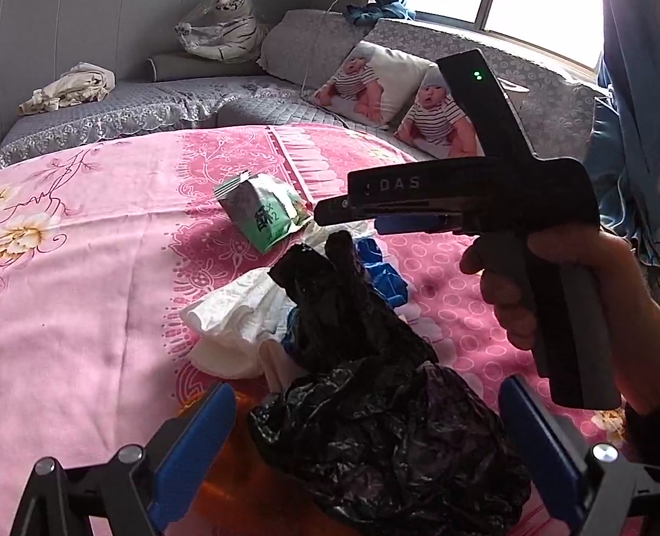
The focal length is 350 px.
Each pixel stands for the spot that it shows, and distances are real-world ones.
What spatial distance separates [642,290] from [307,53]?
195.7 centimetres

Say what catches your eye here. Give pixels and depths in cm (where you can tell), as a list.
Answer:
- green snack packet (263, 213): 26.9 cm
- blue glove (386, 277): 23.1 cm
- pink flowered tablecloth (59, 299)
- rag (70, 87)
- tiger plush (224, 28): 163.3 cm
- grey quilted sofa (154, 104): 110.7 cm

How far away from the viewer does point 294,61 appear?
170.6 centimetres

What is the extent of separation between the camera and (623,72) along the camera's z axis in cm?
63.8

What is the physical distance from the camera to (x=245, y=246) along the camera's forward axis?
275 millimetres

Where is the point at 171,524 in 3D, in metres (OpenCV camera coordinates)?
(-0.077, 0.114, 0.112)

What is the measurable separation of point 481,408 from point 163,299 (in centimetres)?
20.8

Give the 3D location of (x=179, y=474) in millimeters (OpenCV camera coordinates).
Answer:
(-41, 52, 71)

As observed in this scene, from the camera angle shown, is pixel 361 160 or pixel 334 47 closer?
pixel 361 160

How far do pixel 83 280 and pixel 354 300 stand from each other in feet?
0.709

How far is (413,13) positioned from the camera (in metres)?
1.463

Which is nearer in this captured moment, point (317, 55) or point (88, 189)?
point (88, 189)

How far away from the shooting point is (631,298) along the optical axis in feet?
0.399

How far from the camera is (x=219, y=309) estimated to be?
18.3 cm

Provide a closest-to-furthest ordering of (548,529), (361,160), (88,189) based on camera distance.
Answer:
(548,529)
(88,189)
(361,160)

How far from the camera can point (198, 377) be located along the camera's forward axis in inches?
7.14

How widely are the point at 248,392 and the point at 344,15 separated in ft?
6.555

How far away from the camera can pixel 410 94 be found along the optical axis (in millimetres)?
1172
